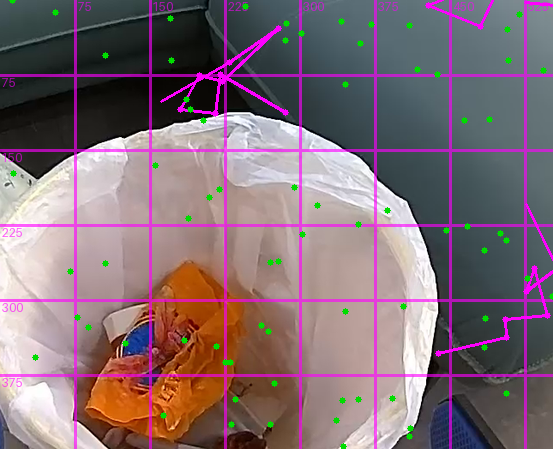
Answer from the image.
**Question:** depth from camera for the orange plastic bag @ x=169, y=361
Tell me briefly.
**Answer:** Depth: 397mm.

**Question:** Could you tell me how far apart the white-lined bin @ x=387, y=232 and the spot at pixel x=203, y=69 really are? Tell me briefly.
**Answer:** Around 1020mm.

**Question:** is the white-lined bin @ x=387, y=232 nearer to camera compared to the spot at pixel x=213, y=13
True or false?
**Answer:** True.

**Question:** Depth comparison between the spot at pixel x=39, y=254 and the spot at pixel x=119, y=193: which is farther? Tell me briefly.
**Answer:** The spot at pixel x=119, y=193, I'd say.

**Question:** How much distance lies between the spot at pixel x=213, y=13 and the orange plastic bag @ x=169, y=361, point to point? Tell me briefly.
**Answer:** roughly 630mm

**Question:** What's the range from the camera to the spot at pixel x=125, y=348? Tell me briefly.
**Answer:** 393mm or so.

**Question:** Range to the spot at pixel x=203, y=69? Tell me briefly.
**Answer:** Depth: 1236mm.

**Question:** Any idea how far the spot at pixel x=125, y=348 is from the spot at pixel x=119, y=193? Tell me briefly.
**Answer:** Roughly 125mm.

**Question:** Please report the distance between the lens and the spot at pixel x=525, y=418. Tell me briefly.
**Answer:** About 755mm.

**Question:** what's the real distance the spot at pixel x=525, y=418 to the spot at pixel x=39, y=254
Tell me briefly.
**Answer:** roughly 771mm

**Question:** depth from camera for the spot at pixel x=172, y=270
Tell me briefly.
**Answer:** 430mm from the camera.

